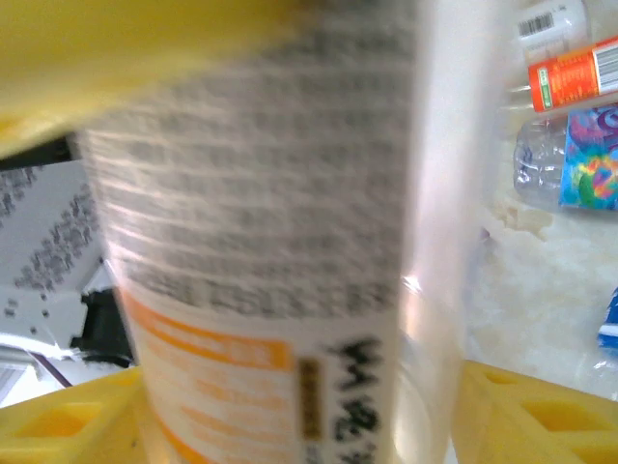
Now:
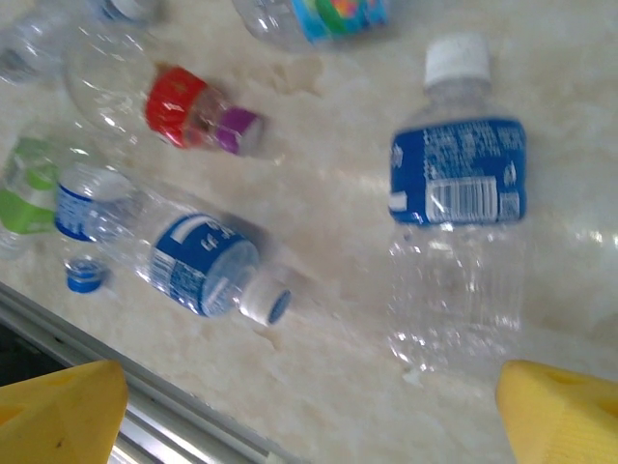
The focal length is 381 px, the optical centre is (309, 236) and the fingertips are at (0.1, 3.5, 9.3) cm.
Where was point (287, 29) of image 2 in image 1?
[545, 189]
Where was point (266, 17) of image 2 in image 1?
[536, 177]
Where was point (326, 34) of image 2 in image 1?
[576, 203]
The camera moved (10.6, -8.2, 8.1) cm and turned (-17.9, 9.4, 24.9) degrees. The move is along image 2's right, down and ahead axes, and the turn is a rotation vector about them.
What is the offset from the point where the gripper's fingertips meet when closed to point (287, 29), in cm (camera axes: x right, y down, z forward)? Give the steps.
In image 1: (545, 189)
Lens distortion: small
With the camera's turn undone = (545, 189) rotated by (17.9, -9.4, -24.9) degrees = (423, -19)
Shift in x = 423 - 287 = 136 px
Pixels from centre = 423 - 309 = 114 px
Depth = (focal length * move right - pixels from centre * move ahead) / shift = (381 * 10.6 - 114 * 8.1) / 136 = (4038.6 - 923.4) / 136 = 3115.2 / 136 = 22.9 cm
Right of the camera = (x - centre x) * depth / focal length = (287 - 309) * 22.9 / 381 = -1.3 cm
Down from the camera = (y - centre y) * depth / focal length = (29 - 236) * 22.9 / 381 = -12.4 cm
Offset = (right, down, depth) - fingertips = (-1.3, -12.4, 22.9) - (0.1, 3.5, 9.3) = (-1.4, -15.9, 13.6) cm
If I closed now, would that point be between the fingertips? no
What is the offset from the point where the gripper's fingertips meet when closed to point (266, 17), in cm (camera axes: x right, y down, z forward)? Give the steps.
In image 1: (536, 177)
Lens distortion: small
With the camera's turn undone = (536, 177) rotated by (17.9, -9.4, -24.9) degrees = (411, -29)
Shift in x = 411 - 266 = 145 px
Pixels from centre = 411 - 309 = 102 px
Depth = (focal length * move right - pixels from centre * move ahead) / shift = (381 * 10.6 - 102 * 8.1) / 145 = (4038.6 - 826.2) / 145 = 3212.4 / 145 = 22.2 cm
Right of the camera = (x - centre x) * depth / focal length = (266 - 309) * 22.2 / 381 = -2.5 cm
Down from the camera = (y - centre y) * depth / focal length = (17 - 236) * 22.2 / 381 = -12.8 cm
Offset = (right, down, depth) - fingertips = (-2.5, -12.8, 22.2) - (0.1, 3.5, 9.3) = (-2.6, -16.3, 12.9) cm
If I closed now, would that point be between the fingertips? no
